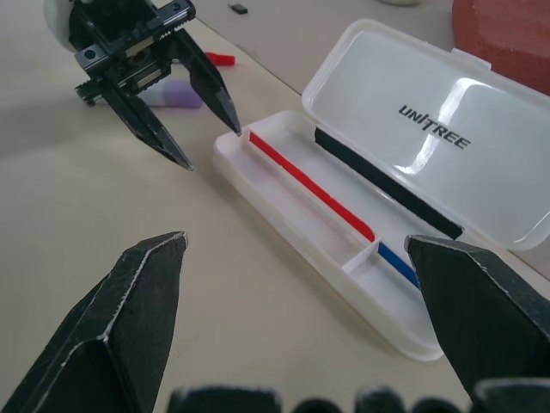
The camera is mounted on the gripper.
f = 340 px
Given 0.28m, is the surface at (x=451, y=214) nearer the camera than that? Yes.
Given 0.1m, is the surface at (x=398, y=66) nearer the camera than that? No.
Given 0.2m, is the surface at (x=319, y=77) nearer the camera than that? No.
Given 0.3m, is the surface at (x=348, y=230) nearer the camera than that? Yes.
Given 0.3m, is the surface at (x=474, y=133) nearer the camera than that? Yes.
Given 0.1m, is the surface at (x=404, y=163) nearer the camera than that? No.
